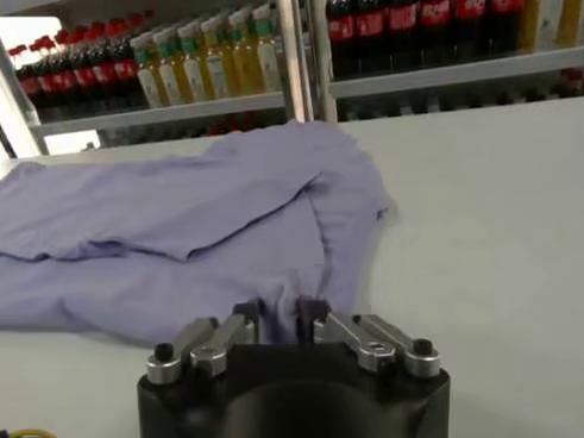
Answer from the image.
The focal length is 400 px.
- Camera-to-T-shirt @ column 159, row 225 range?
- The camera is 0.357 meters from the T-shirt @ column 159, row 225.
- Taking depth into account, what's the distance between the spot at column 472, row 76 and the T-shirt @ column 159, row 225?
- It's about 0.842 meters.
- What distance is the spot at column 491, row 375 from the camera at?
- Looks like 0.191 meters.
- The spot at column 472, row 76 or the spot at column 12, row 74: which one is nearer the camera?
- It's the spot at column 472, row 76.
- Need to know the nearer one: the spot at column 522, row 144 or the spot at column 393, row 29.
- The spot at column 522, row 144 is closer.
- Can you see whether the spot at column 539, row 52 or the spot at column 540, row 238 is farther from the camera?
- That's the spot at column 539, row 52.
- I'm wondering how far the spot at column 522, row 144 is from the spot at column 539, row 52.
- They're about 0.652 meters apart.
